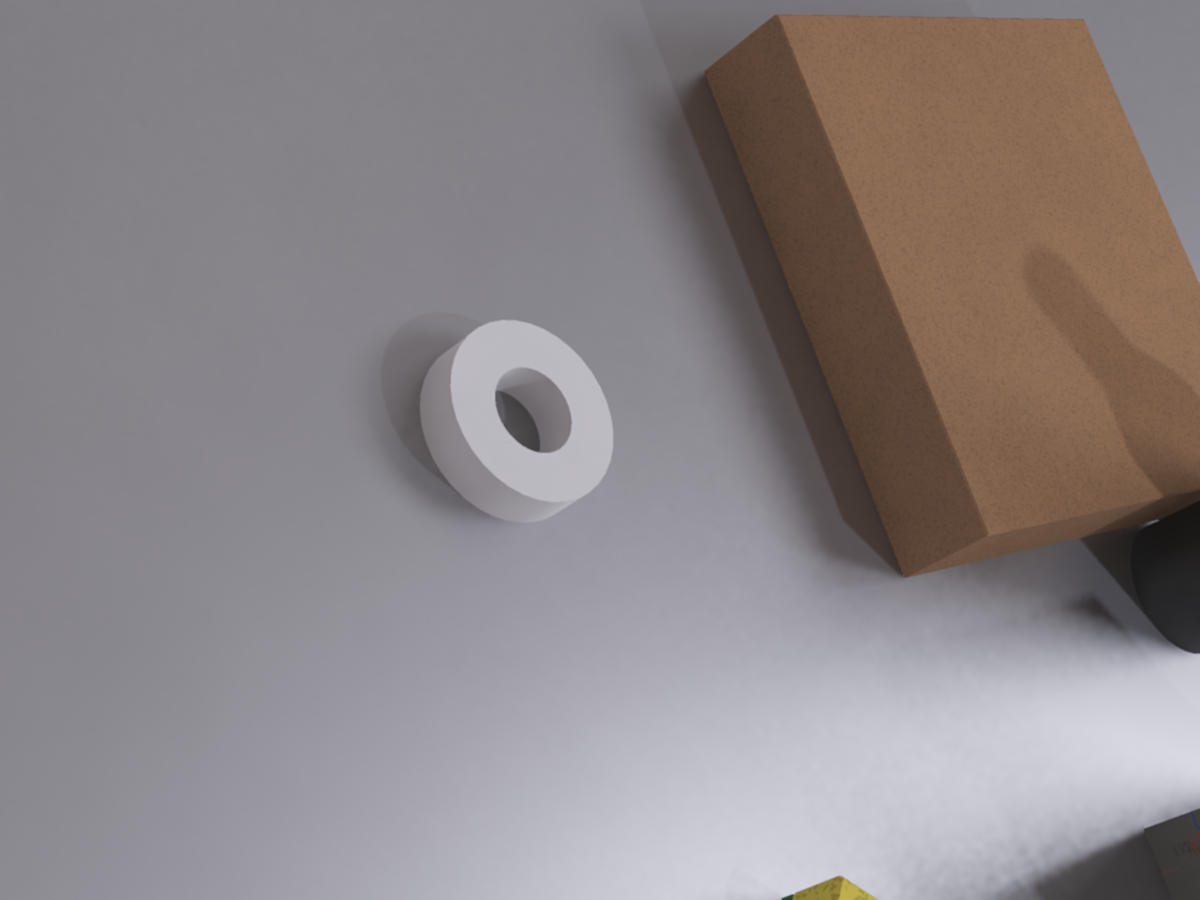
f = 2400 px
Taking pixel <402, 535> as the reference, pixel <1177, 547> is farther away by 0.212 meters.
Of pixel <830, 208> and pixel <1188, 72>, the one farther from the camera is pixel <1188, 72>.
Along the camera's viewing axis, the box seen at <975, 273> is 0.952 meters out.
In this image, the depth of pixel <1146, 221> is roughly 1.043 meters.
